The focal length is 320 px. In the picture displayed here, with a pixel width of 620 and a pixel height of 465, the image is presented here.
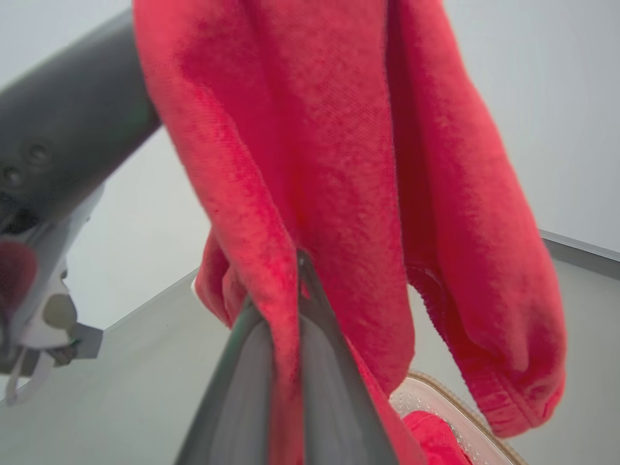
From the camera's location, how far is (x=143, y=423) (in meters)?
0.57

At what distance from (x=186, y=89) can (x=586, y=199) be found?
2.597 feet

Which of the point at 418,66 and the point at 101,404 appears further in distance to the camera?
the point at 101,404

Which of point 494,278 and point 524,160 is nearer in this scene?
point 494,278

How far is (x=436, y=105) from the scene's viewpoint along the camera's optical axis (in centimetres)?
8.4

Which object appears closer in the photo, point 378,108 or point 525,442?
point 378,108

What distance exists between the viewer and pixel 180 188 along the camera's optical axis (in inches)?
27.75

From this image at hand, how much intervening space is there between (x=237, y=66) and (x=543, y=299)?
111 mm

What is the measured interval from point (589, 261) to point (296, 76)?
0.85 meters

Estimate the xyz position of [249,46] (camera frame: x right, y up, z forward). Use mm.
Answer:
(-14, 43, 72)

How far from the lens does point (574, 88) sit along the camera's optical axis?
22.10 inches

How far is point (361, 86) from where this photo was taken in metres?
0.08

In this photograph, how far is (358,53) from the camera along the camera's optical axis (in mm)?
74

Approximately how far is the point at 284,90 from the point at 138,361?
2.535 ft

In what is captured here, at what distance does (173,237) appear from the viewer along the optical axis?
0.74m

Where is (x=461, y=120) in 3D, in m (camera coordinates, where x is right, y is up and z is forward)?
(0.038, 0.028, 0.084)

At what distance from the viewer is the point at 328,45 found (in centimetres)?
7.2

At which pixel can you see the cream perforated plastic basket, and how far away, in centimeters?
(460, 413), 40.6 centimeters
